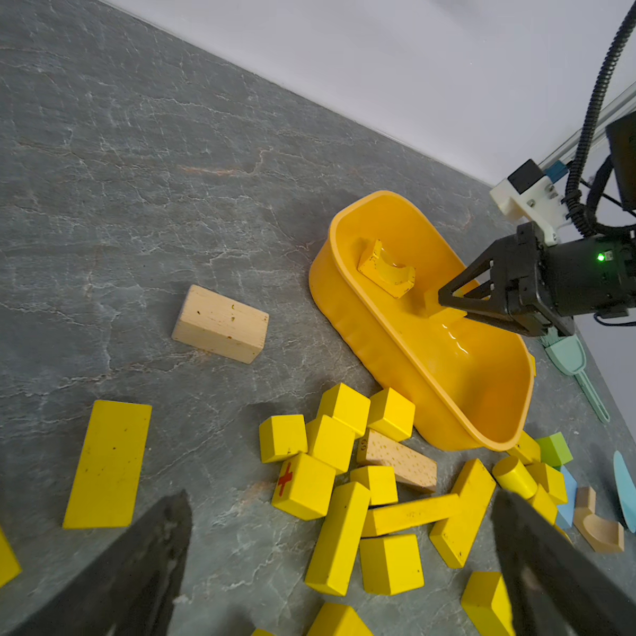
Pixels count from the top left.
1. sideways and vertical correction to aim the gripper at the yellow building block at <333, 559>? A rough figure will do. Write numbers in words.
Right: one millimetre; down: one hundred thirty-eight millimetres.
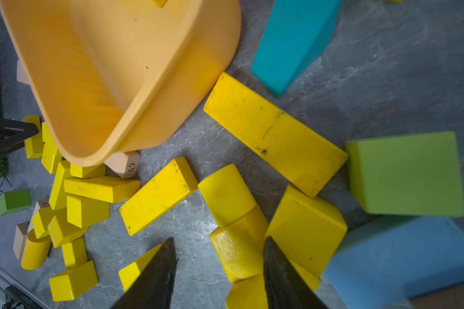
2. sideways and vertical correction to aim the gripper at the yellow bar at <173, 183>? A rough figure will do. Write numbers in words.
Left: thirty-seven millimetres; up: one millimetre.
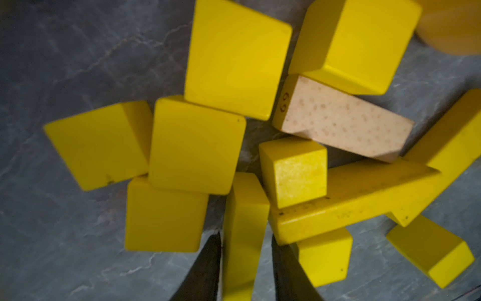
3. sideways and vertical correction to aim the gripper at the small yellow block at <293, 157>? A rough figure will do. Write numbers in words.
Right: twenty-two millimetres; up: fifty-two millimetres.
